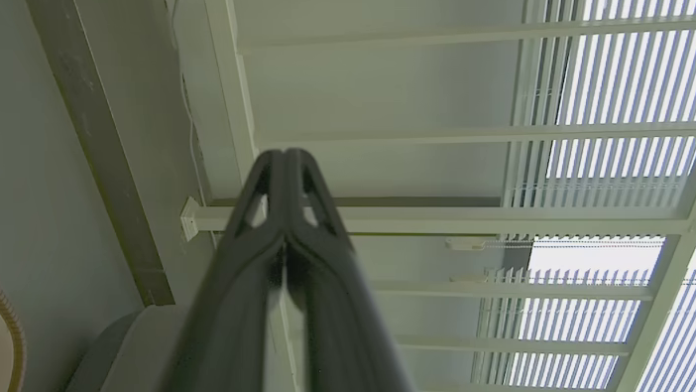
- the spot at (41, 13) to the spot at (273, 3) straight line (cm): 45.9
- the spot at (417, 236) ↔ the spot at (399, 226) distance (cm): 12.0
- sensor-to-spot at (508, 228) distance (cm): 98.5
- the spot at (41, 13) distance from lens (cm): 57.7
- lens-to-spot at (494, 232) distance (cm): 98.9
